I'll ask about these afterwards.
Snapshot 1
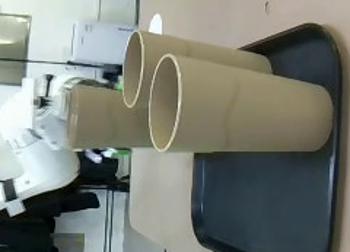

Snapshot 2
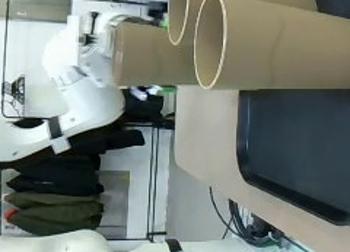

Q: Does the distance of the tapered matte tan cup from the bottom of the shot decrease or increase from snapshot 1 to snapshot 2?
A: increase
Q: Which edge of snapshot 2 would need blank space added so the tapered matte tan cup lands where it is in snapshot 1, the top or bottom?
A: top
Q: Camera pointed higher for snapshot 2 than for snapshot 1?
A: no
